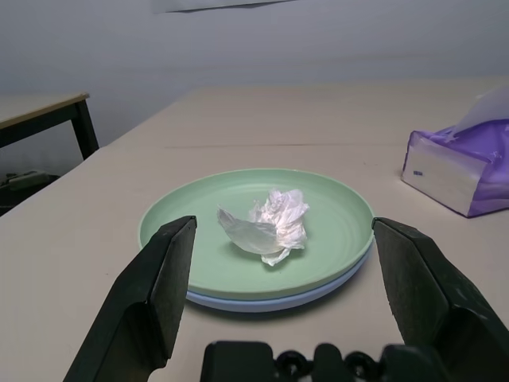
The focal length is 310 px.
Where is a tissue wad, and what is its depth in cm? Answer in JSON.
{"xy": [273, 231], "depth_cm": 22.1}
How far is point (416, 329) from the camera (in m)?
0.083
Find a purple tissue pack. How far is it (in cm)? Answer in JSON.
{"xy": [456, 165], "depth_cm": 28.6}
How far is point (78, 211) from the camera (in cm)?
34.1
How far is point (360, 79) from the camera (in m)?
1.384
